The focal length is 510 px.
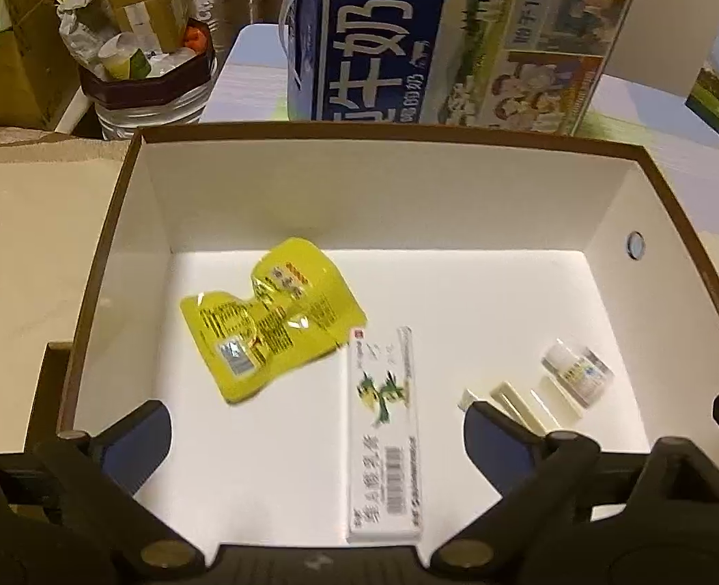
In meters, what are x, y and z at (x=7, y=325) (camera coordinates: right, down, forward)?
(-0.509, 0.051, 0.611)

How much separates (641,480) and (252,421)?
25.6cm

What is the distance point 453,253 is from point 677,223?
0.570 feet

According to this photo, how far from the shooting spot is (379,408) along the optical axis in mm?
286

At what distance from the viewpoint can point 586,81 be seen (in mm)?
421

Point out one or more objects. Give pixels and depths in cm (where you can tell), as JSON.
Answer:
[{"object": "big blue milk carton", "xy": [454, 42], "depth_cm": 35.4}, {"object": "small white bottle", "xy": [576, 373], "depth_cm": 32.0}, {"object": "green dragon", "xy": [384, 400], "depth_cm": 28.9}, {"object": "cream hair clip", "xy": [522, 408]}, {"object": "yellow pouch", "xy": [269, 316], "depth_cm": 32.3}, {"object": "full bin", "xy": [145, 55], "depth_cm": 89.5}]

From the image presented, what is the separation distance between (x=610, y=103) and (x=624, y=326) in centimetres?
36.9

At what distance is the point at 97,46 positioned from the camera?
2.796ft

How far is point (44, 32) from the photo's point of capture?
0.819 meters

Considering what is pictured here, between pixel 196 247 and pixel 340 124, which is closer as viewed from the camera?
pixel 340 124

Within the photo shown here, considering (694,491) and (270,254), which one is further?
(270,254)

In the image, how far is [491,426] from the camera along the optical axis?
0.127m

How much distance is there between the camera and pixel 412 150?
0.308 m

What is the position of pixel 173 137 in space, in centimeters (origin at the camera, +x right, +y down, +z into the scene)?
(-11.0, -9.3, 28.0)

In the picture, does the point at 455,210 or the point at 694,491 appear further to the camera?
the point at 455,210

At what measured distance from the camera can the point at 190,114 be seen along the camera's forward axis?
100.7 centimetres

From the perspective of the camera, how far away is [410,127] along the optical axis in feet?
0.970

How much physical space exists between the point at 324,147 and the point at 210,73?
88.6 centimetres
